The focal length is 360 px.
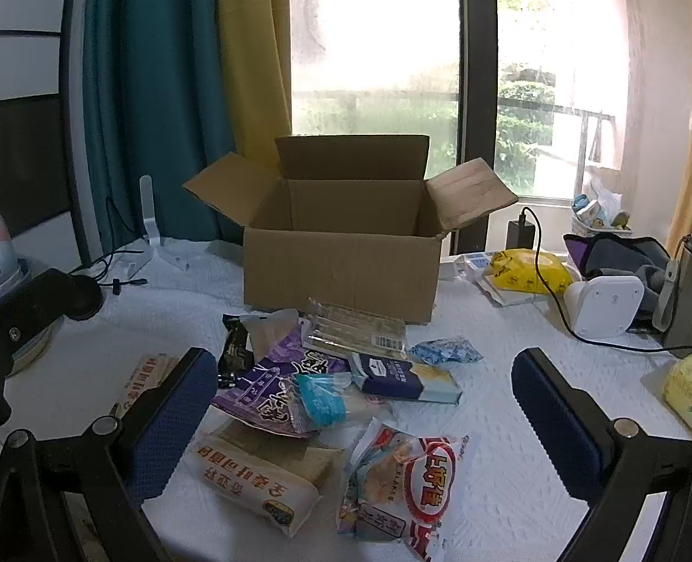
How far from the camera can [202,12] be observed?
1.502ft

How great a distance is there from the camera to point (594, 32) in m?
0.51

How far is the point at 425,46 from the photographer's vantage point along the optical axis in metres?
0.61

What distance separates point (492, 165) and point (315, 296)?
18.14 inches

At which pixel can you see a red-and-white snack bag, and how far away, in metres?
[409,484], 0.211 metres

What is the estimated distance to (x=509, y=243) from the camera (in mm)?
609

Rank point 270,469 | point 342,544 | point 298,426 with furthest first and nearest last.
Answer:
point 298,426 → point 270,469 → point 342,544

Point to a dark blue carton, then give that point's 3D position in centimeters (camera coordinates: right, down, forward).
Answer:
(405, 378), at (5.7, 9.7, 34.4)

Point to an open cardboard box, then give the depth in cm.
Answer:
(339,265), 46.6 cm

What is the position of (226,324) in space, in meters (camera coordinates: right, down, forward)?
(-0.156, 0.059, 0.455)

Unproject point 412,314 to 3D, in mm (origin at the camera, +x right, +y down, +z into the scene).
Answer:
(87, 45, 474)

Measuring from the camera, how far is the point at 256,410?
1.055 ft

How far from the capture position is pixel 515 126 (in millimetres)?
647

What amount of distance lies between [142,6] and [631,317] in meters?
0.99

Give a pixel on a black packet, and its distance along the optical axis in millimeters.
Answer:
[234,345], 408 millimeters

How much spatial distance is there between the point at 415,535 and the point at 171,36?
788mm

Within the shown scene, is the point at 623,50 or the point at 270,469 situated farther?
the point at 623,50

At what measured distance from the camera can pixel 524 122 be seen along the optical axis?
640 millimetres

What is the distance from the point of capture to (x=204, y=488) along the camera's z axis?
0.25 metres

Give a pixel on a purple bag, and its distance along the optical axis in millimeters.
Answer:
(266, 386), 344 millimeters

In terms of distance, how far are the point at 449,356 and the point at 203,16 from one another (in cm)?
64.7

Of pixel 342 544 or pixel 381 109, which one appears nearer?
pixel 342 544
